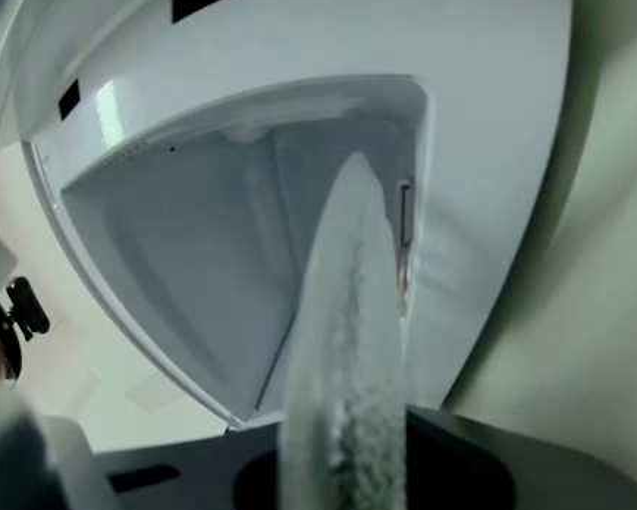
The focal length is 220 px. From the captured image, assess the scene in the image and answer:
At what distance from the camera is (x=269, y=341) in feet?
1.017

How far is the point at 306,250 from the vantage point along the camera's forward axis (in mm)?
363

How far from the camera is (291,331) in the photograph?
349 millimetres

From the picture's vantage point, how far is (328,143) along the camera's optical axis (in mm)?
269

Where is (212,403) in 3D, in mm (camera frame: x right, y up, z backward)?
(-125, -152, -206)

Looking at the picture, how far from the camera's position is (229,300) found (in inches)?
9.95

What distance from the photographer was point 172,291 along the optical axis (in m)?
0.185

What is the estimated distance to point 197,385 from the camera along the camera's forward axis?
7.58 inches

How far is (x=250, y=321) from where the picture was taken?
0.926ft

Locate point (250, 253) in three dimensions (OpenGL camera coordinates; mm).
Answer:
(-83, 3, -276)

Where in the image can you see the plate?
(342,421)
